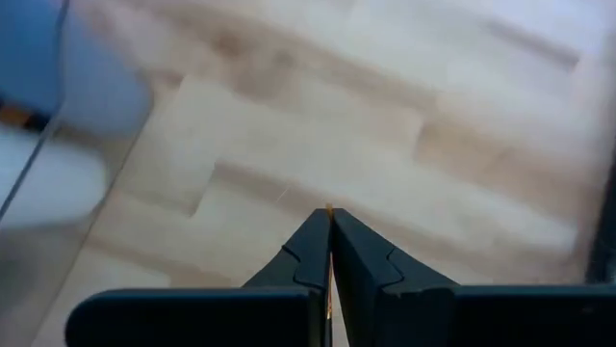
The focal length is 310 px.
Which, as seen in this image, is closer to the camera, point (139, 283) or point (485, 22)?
point (139, 283)

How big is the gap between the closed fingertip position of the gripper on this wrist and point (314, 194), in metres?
0.110

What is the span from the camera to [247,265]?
0.692 ft

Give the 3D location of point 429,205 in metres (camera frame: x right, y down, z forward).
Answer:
(0.089, 0.025, 0.225)

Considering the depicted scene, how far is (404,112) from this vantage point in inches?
9.03

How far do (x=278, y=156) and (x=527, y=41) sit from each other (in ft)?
0.703

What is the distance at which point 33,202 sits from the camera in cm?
20.2

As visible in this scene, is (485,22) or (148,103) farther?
(485,22)

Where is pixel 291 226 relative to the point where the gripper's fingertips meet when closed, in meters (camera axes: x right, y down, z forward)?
(-0.021, 0.020, 0.107)

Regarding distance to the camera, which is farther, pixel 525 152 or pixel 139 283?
pixel 525 152

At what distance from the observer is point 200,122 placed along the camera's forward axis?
8.54 inches

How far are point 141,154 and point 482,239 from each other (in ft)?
0.814

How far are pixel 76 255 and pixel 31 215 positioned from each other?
3.9 centimetres

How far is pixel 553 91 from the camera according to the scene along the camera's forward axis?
0.786ft

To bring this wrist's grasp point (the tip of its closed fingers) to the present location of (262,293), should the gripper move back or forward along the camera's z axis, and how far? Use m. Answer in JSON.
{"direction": "back", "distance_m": 0.075}

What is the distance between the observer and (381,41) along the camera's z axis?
0.233 m

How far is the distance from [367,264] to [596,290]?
0.039 meters

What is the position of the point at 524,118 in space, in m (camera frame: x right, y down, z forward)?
(0.166, -0.040, 0.236)

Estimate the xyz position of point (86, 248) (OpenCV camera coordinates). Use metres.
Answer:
(-0.145, 0.051, 0.203)

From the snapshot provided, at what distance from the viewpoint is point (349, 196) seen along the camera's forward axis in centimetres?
22.1

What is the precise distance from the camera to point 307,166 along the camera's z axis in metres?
0.220

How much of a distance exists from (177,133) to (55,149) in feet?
0.261

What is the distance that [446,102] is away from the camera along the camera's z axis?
0.232 meters

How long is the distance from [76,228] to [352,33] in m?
0.235

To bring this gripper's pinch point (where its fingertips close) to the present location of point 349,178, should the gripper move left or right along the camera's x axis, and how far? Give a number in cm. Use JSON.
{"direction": "right", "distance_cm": 2.0}
